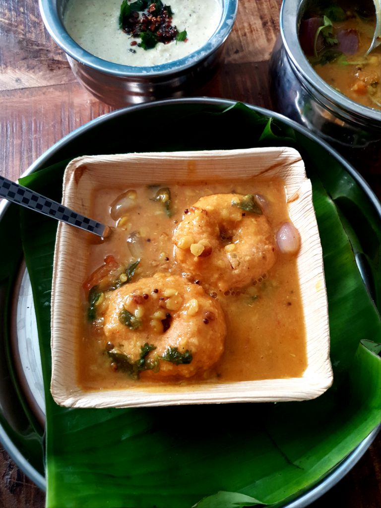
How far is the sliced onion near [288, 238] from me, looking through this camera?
0.390 m.
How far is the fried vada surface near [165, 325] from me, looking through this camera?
0.367 m.
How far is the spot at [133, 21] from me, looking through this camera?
0.493 m.
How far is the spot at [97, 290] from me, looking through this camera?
0.380 m.
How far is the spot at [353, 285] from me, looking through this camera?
0.405 m.
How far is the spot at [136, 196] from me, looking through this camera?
0.402 m.
